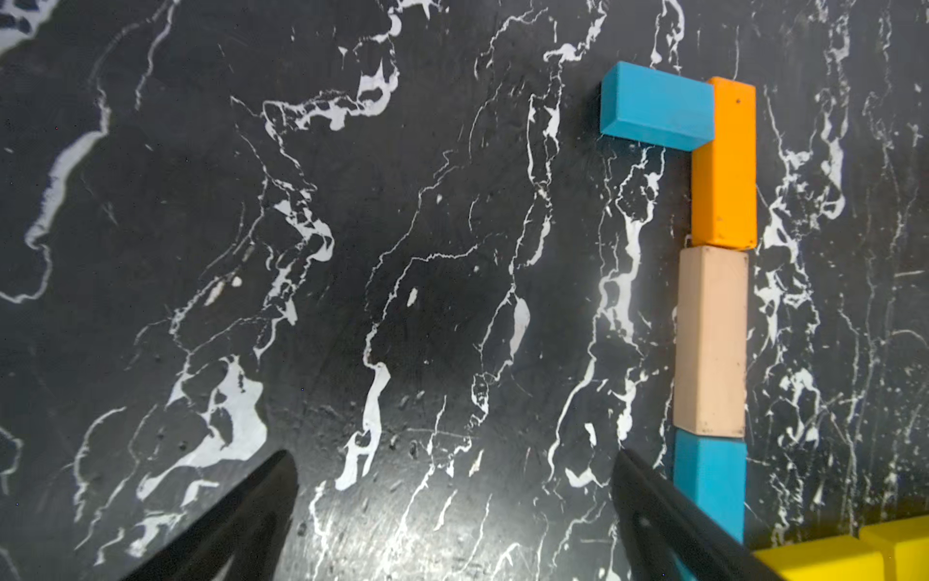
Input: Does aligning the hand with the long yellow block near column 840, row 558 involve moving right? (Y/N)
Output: Y
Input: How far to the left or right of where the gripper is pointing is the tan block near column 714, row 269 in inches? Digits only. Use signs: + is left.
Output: -5
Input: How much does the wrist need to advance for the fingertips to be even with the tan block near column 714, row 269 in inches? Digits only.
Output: 4
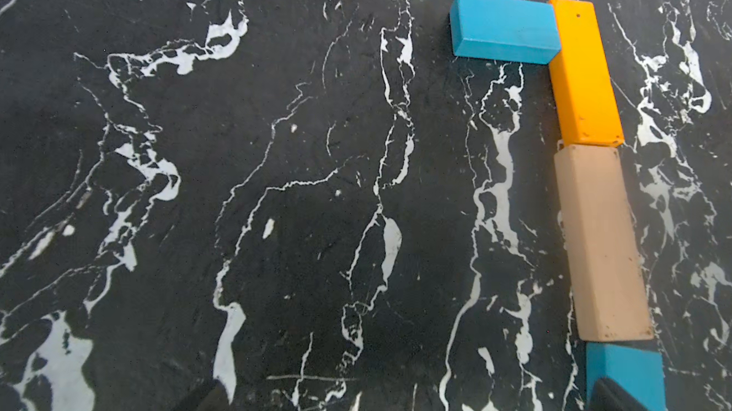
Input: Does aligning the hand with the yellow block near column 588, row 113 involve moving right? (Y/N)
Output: Y
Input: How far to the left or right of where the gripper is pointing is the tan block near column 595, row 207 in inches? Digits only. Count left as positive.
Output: -4
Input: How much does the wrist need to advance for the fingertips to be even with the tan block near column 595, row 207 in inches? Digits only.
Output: 4
